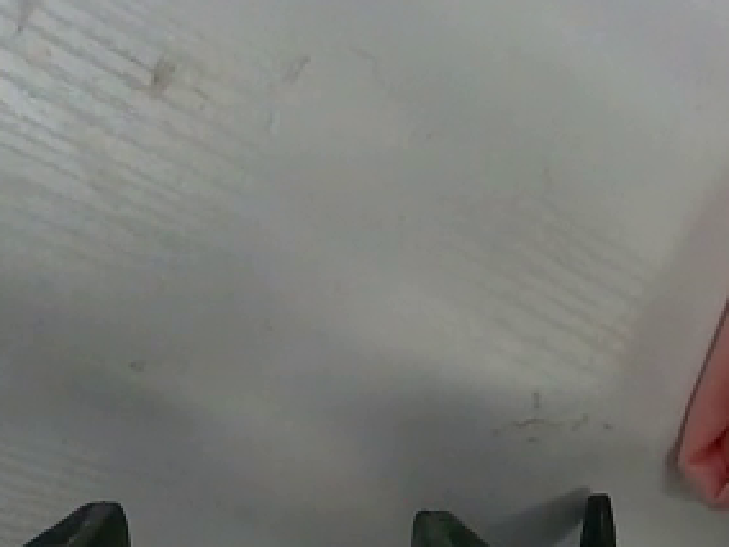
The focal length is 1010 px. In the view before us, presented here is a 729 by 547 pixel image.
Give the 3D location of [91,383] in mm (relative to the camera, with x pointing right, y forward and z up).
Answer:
(-60, 215, -24)

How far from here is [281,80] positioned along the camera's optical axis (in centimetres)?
22.6

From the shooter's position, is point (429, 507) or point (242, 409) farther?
point (429, 507)

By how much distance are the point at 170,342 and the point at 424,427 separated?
0.069m

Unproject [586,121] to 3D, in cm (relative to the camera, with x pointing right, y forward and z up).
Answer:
(5.5, 25.9, 3.7)

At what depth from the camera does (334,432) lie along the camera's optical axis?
9.49 inches

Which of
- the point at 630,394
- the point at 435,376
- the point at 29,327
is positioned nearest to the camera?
the point at 29,327

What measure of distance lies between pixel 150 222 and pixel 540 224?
0.099 meters

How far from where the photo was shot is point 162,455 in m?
0.224

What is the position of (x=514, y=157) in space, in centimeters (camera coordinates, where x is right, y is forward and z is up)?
(3.6, 25.2, 2.7)

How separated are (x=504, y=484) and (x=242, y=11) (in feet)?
0.441

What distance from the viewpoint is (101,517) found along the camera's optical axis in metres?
0.132

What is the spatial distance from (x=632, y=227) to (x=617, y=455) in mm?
62

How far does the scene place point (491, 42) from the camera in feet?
0.808

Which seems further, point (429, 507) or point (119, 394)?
point (429, 507)

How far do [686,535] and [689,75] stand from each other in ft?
0.423

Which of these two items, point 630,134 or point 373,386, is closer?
point 373,386

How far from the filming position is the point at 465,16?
0.242m

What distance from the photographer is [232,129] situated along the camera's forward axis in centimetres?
22.2

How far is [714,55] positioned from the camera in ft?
0.896

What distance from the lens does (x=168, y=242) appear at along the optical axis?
219mm

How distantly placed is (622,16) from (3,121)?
150mm

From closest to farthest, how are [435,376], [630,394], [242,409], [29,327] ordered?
[29,327] < [242,409] < [435,376] < [630,394]
